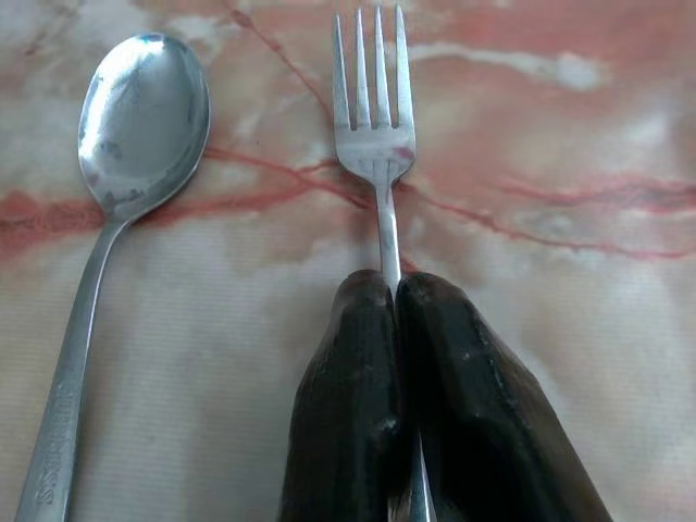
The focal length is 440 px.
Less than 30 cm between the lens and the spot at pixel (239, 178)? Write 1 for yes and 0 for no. 1
